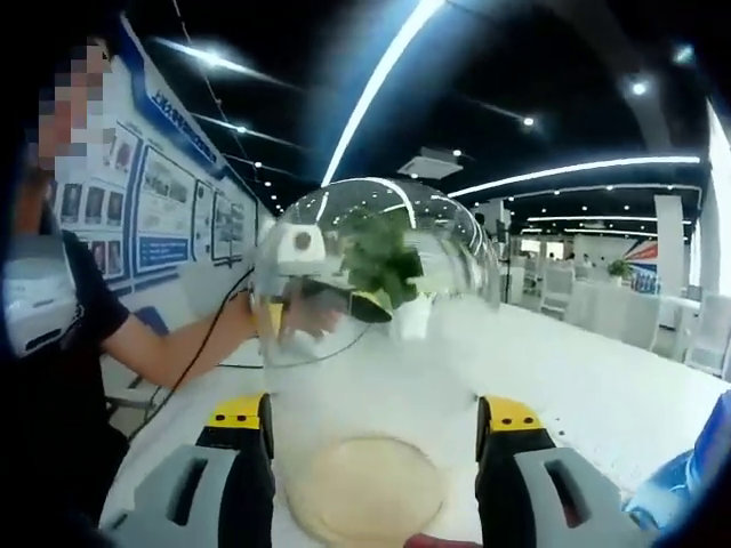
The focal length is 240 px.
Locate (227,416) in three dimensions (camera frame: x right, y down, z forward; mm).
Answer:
(-58, 53, 71)

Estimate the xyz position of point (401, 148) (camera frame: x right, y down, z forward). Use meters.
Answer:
(0.425, -2.122, 3.485)

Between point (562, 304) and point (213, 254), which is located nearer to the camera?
point (562, 304)

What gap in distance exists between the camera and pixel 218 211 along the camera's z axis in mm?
3201

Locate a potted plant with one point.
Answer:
(383,268)

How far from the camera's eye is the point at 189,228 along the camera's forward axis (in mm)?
2225

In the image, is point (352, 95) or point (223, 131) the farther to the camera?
point (223, 131)

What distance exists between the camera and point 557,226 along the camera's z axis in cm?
395.3

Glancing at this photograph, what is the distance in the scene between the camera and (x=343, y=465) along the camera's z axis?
0.198 metres

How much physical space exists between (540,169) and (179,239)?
5207mm

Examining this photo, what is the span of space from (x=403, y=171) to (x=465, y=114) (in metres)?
1.972

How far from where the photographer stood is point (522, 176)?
3363mm

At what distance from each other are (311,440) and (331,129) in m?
3.631

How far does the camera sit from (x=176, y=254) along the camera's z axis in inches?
76.39

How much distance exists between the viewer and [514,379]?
0.396 m

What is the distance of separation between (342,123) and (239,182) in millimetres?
2730

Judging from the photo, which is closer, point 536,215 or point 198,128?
point 198,128

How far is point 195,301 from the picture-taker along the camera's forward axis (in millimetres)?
1102
